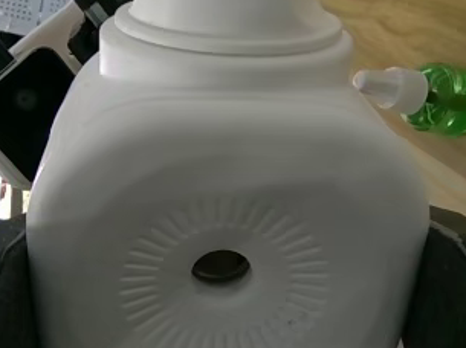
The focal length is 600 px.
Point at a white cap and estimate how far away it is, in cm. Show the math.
Location: (399, 90)
Edges: (386, 108), (394, 68)
Apparent span = √((394 - 386)² + (108 - 68)²) = 41 px
True span ≈ 2.6 cm
Depth = focal length × true span / apparent span = 600 × 2.6 / 41 = 38.0 cm
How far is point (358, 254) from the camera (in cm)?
8.3
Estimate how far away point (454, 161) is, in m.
0.415
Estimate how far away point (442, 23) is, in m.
0.444
